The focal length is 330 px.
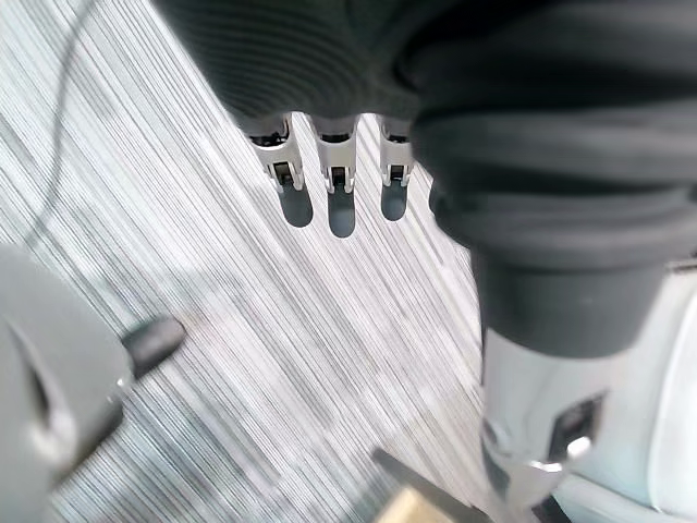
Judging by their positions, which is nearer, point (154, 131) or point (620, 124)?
point (620, 124)

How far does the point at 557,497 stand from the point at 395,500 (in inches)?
13.22

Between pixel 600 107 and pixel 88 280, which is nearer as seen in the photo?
pixel 600 107

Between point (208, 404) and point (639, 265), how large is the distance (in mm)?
587

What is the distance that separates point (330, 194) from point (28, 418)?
0.707ft

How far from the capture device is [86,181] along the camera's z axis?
18.44 inches

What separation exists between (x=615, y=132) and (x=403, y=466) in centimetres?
61.5

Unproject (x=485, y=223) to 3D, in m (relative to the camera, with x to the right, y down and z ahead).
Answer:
(0.021, -0.008, 0.055)

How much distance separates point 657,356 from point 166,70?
3.200 feet

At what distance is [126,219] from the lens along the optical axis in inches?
19.20

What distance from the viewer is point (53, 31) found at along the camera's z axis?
0.45 m

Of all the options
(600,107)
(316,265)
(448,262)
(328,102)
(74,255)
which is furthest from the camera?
(448,262)

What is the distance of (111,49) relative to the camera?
19.06 inches

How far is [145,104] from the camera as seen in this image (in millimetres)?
503

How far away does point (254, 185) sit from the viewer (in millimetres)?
574

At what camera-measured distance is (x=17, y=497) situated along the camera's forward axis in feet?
0.57

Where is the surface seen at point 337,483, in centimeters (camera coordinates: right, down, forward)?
(-3.9, 39.3, 60.9)

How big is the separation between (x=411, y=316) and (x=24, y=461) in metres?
0.61

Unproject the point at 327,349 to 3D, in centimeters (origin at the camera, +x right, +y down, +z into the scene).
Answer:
(-5.8, 14.8, 61.7)

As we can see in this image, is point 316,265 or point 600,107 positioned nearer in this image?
point 600,107

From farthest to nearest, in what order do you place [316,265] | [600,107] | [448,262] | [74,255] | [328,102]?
[448,262] → [316,265] → [74,255] → [328,102] → [600,107]

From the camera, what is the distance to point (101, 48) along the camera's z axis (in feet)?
1.57

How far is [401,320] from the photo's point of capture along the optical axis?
0.70 meters
